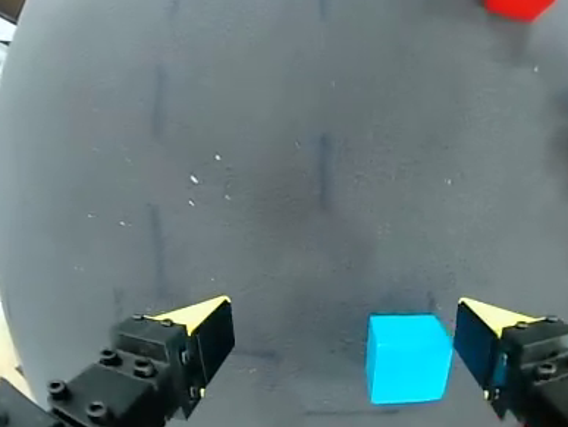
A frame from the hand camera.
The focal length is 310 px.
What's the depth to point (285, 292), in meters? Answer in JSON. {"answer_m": 0.138}
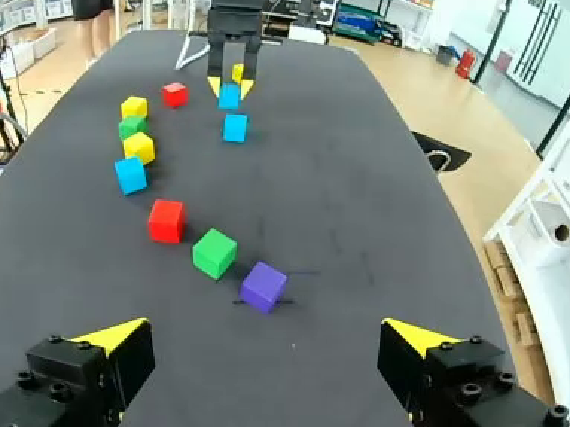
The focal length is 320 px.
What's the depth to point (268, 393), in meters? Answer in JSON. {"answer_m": 0.227}
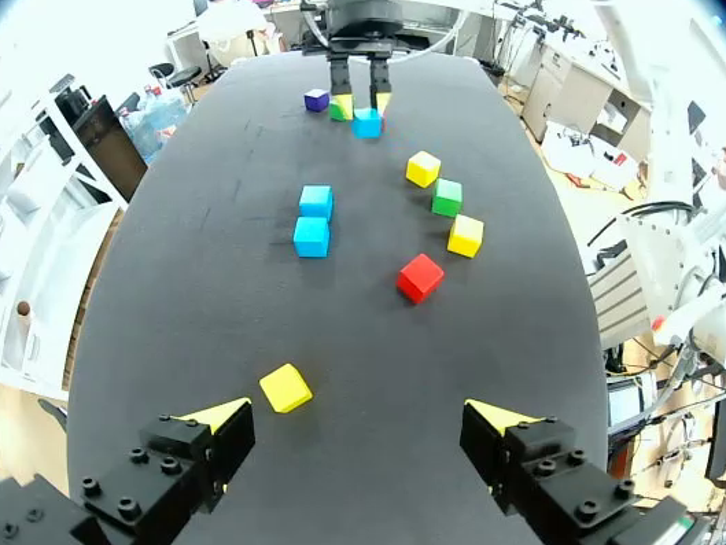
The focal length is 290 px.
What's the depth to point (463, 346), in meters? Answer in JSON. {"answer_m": 0.257}
